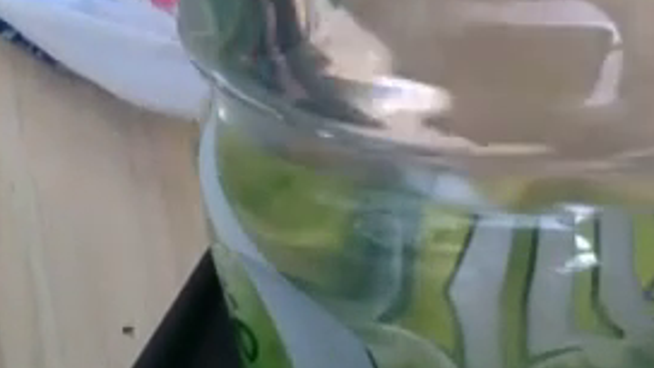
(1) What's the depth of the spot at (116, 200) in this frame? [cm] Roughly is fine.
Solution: 33 cm.
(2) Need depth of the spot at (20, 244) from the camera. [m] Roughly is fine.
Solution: 0.28 m.
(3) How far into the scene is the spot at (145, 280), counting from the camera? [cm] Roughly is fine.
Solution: 33 cm.
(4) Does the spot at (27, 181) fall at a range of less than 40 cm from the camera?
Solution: Yes.
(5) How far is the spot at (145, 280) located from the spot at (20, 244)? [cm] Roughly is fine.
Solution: 6 cm.
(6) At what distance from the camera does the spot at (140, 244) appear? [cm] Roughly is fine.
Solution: 33 cm.
